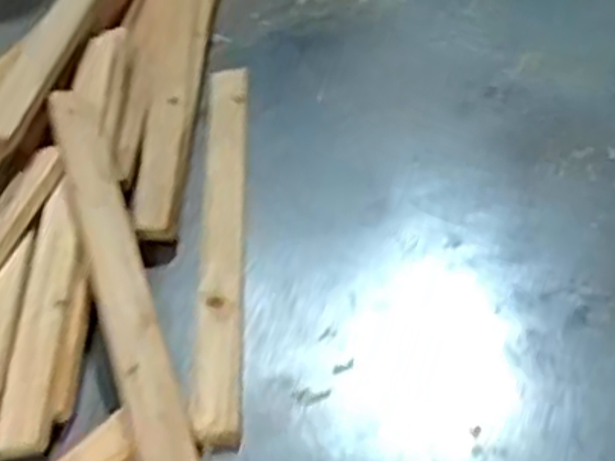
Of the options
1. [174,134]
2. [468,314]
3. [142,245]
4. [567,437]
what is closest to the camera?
[567,437]

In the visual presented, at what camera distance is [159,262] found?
869 millimetres

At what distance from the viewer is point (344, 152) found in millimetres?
936

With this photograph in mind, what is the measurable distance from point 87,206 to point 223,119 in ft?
0.744

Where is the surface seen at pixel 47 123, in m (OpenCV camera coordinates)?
(-0.255, -0.105, 0.923)

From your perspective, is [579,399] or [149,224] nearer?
[579,399]

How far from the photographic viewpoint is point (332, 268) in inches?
33.22

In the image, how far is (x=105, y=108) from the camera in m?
0.954

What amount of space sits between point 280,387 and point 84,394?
0.160m

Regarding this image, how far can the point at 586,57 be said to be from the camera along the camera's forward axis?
1.056 m

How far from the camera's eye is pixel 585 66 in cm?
104.7

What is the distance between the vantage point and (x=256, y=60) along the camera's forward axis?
1.072m

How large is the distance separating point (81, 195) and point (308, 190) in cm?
21.3

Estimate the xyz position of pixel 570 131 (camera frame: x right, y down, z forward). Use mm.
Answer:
(271, -102, 942)

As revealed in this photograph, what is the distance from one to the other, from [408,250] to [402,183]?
0.085m

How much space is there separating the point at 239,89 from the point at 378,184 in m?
0.232

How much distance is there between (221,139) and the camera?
994 mm

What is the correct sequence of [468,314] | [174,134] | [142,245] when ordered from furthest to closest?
[174,134]
[142,245]
[468,314]

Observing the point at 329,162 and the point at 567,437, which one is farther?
the point at 329,162

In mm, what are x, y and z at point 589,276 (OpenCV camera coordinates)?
(248, 40, 800)

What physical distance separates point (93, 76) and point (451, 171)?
38.6 cm

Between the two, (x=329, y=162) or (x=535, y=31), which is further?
(x=535, y=31)

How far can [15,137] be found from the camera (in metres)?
0.896
